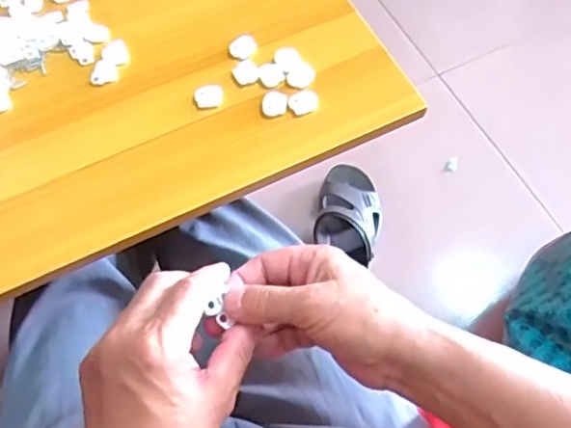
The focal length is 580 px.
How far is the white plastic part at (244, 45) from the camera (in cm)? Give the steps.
Edge pixels: (228, 47), (257, 47)
Real size ~ 2.5 cm
Size in the image = 257 - 228 = 29 px
Depth = focal length * real size / size in the image = 580 * 2.5 / 29 = 50.0 cm
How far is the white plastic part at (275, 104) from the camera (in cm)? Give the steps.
Edge pixels: (273, 90), (273, 118)
Real size ~ 2.3 cm
Size in the image = 118 - 90 = 28 px
Depth = focal length * real size / size in the image = 580 * 2.3 / 28 = 47.6 cm
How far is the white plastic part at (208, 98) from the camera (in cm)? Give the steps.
Edge pixels: (193, 96), (224, 96)
Real size ~ 2.6 cm
Size in the image = 224 - 193 = 31 px
Depth = focal length * real size / size in the image = 580 * 2.6 / 31 = 48.6 cm
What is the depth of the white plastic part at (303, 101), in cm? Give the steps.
Edge pixels: (287, 103), (318, 103)
Real size ~ 2.6 cm
Size in the image = 318 - 287 = 31 px
Depth = focal length * real size / size in the image = 580 * 2.6 / 31 = 48.6 cm
